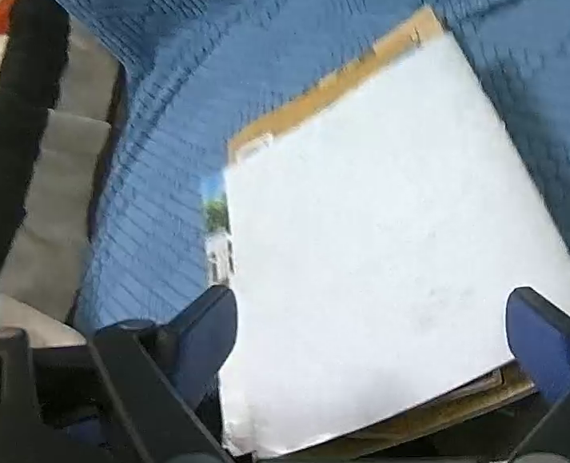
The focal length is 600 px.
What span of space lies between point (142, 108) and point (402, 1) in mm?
303

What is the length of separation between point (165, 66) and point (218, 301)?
52.0 cm

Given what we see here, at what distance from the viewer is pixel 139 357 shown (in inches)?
3.47

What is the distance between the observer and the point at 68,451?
0.063 meters

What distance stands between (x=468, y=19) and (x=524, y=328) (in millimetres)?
311

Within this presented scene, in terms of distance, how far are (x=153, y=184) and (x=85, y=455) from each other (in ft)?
1.585

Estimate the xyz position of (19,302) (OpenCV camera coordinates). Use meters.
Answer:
(-0.242, 0.068, 0.500)

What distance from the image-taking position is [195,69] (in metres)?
0.572

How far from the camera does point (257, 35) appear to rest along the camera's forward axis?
52.1cm

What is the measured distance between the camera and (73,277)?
0.548m

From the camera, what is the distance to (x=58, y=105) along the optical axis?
23.31 inches

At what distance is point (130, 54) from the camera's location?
61.4cm

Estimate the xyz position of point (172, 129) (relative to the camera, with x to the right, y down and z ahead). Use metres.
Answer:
(-0.108, -0.095, 0.551)

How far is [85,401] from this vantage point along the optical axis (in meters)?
0.085

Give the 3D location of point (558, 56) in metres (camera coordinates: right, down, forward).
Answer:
(0.160, -0.102, 0.312)

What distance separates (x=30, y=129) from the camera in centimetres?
55.6
